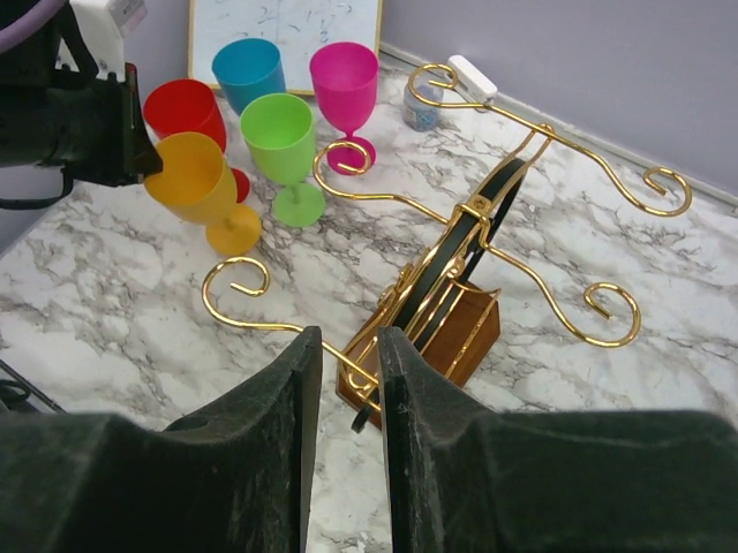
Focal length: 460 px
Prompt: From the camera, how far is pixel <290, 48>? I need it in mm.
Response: 704 millimetres

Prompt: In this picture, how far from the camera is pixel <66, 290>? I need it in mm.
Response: 602 millimetres

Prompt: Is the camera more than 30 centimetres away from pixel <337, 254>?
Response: Yep

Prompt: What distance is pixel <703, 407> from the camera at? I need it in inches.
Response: 20.8 inches

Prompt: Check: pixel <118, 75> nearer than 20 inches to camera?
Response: Yep

